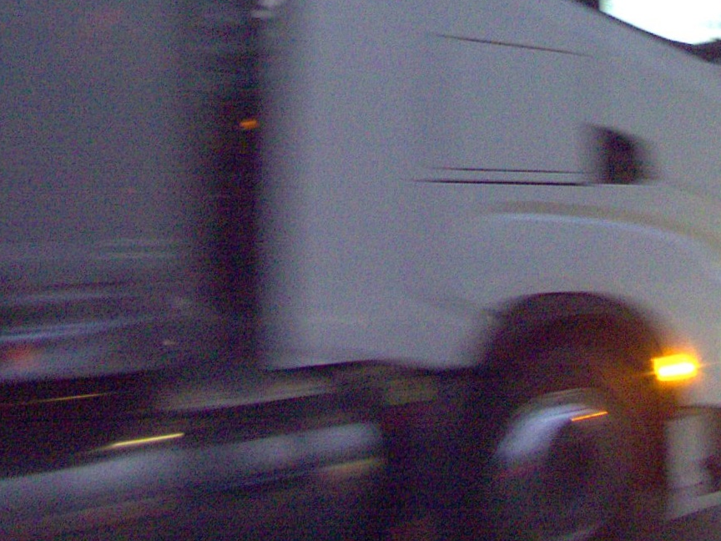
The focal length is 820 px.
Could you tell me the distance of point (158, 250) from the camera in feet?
7.41

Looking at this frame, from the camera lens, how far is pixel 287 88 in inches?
93.8

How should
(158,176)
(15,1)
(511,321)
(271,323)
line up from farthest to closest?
(511,321), (271,323), (158,176), (15,1)

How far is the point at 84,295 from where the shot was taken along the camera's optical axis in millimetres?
2160

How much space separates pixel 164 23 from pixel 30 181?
527mm

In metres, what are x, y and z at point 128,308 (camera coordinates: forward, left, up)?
(2.22, 0.61, -0.09)

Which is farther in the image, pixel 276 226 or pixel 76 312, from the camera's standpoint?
pixel 276 226

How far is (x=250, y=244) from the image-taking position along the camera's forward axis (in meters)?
2.38

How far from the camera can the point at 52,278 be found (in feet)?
7.01

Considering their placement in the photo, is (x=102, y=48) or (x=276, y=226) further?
(x=276, y=226)

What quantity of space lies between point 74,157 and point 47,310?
379 millimetres

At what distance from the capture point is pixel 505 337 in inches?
115

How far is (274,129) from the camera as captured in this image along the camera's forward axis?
7.79ft

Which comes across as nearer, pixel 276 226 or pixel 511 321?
pixel 276 226

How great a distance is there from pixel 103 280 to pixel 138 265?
95 millimetres

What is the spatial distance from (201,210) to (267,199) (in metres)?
0.20

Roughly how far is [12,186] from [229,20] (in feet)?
2.35

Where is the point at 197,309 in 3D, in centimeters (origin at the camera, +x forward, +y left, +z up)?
(233, 45, -10)

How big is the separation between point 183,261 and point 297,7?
0.78 m

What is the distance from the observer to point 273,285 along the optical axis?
2.42m

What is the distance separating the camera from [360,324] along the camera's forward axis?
2579 millimetres

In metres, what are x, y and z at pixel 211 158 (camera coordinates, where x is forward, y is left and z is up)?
(2.30, 0.42, 0.30)

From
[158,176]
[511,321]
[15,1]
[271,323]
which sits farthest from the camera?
[511,321]
